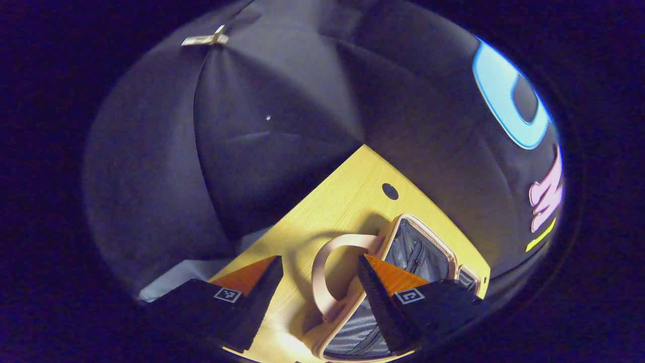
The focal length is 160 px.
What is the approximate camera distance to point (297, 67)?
25.3 centimetres

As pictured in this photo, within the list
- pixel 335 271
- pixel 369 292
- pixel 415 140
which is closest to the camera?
pixel 369 292

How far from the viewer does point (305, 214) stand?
9.78 inches

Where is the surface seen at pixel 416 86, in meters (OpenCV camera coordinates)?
(0.194, -0.228, 0.227)

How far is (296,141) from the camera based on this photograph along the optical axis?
1.383ft

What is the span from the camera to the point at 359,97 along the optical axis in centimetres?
32.7

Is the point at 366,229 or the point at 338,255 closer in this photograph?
the point at 338,255

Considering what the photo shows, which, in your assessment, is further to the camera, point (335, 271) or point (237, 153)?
point (237, 153)

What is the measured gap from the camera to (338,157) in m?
0.517

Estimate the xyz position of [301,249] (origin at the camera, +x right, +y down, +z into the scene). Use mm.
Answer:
(-28, 101, 208)

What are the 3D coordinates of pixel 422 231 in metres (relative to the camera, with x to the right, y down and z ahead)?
(0.187, 0.097, 0.249)

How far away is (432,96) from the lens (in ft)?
0.727

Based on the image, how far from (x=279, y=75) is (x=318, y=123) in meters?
0.178

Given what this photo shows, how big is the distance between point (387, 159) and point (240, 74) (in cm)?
44.5

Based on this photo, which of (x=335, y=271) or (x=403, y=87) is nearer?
(x=335, y=271)

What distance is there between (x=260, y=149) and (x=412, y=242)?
0.411 m

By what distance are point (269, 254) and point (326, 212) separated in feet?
0.400

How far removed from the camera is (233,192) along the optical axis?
388 millimetres

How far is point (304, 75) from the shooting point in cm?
27.2

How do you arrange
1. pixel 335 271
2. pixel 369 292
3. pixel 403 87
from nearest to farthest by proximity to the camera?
pixel 369 292
pixel 335 271
pixel 403 87

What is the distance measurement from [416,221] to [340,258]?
150 mm

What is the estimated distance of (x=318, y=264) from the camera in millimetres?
163

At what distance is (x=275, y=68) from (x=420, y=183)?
49.8 centimetres
